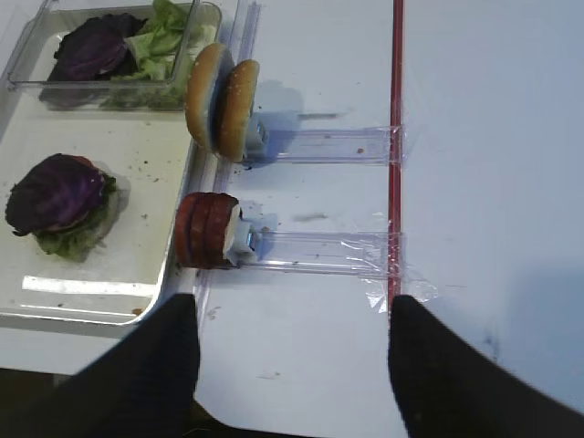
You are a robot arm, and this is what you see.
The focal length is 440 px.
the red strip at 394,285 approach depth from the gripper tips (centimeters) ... 21.8
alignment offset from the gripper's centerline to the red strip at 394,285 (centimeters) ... right by 8.4, down by 12.2
